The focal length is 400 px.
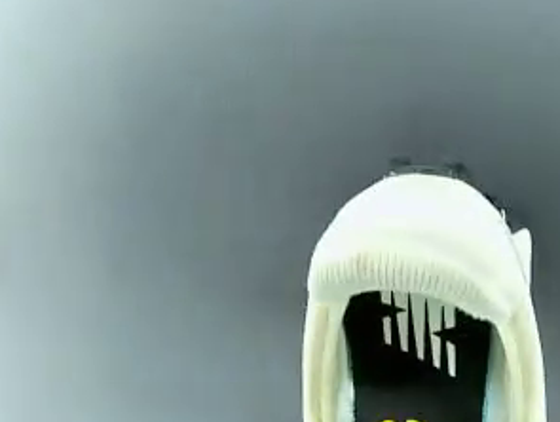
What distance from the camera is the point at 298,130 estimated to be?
21.1cm

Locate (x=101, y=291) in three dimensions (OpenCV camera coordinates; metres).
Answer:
(-0.132, 0.051, 0.265)

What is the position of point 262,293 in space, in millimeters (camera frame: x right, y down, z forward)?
(-10, 44, 213)

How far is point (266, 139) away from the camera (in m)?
0.218

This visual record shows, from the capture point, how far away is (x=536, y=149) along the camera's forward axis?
162 mm

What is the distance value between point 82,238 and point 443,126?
253 mm

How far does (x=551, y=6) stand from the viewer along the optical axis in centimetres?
16.1

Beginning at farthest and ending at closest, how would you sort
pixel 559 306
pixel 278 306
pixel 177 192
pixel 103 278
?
pixel 103 278
pixel 177 192
pixel 278 306
pixel 559 306

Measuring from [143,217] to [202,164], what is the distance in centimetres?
5.4

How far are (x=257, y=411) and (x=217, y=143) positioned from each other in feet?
0.506

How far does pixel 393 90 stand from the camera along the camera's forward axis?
0.192 meters

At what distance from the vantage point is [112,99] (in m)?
0.271

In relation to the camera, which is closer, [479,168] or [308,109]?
[479,168]

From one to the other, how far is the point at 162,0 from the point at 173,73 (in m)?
0.070

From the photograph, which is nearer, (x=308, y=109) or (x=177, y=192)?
(x=308, y=109)

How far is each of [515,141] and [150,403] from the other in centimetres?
27.4

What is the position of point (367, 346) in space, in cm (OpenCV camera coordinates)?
(3.0, 4.8, 13.3)

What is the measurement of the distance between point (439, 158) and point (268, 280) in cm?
10.7

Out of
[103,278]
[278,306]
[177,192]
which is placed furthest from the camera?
[103,278]

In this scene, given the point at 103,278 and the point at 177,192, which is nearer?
the point at 177,192

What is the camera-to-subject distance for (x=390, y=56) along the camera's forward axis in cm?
19.4

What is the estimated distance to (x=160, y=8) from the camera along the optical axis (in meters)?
0.262

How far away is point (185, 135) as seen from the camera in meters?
0.240
